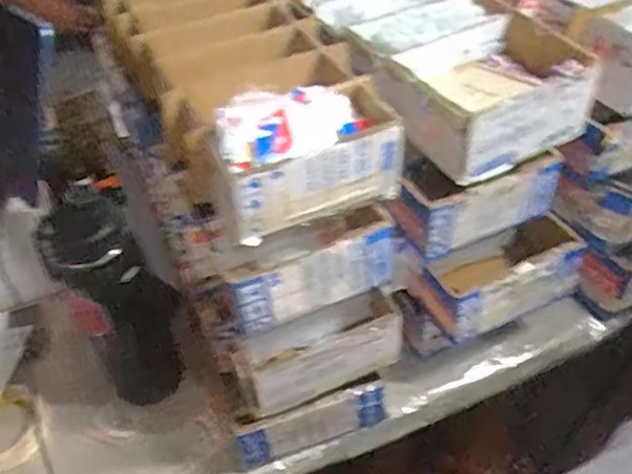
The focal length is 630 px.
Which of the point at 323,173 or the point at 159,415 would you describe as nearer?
the point at 323,173

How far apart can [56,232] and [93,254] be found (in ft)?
0.124

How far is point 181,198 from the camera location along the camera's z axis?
0.633 metres

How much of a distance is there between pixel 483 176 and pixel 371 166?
5.02 inches

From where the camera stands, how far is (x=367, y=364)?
605 mm

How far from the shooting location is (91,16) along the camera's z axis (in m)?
1.187

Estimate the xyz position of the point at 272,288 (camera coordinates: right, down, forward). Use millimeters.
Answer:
(-37, 44, 528)

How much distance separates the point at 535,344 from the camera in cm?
73.5

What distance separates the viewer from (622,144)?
2.065 ft

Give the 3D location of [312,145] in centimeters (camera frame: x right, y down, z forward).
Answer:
(-0.3, -8.2, 55.6)

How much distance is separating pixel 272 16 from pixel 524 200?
348mm

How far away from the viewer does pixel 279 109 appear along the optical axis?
0.533 metres

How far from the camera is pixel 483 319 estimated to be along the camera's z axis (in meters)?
0.628

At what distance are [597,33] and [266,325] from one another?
0.435 meters

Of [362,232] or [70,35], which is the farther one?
[70,35]

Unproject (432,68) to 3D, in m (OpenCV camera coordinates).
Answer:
(0.118, -0.172, 0.640)

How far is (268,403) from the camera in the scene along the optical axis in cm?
58.1

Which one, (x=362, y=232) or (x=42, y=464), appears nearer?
(x=362, y=232)

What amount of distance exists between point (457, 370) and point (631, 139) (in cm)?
30.5

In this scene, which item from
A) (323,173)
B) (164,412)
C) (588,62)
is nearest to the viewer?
(323,173)

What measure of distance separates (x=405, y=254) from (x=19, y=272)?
46.6 cm

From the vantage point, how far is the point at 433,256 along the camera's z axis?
616 mm

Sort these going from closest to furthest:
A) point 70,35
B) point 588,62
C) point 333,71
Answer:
point 588,62 < point 333,71 < point 70,35
